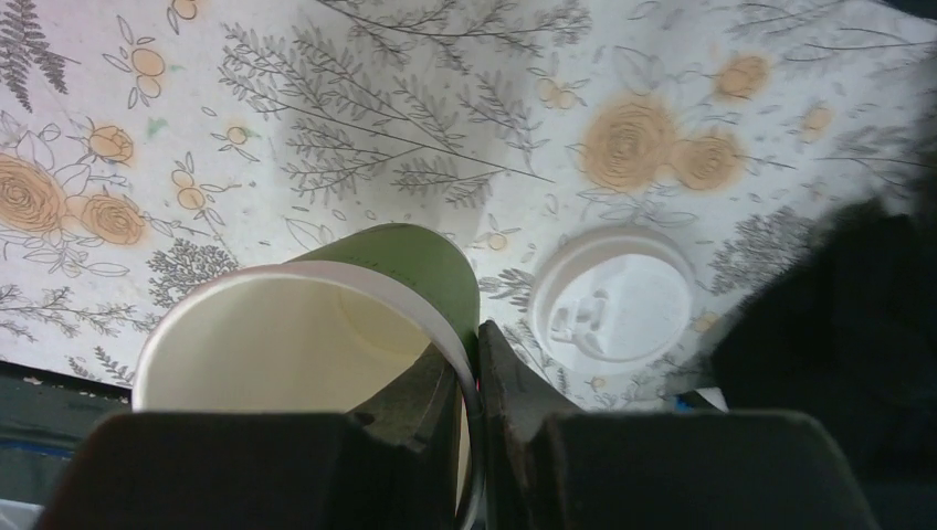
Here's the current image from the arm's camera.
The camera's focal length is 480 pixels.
Q: How much jaw opening does the white lid at column 610, row 293 require?
A: approximately 0.085 meters
Q: What's the range from the camera to the white lid at column 610, row 293?
A: approximately 0.253 meters
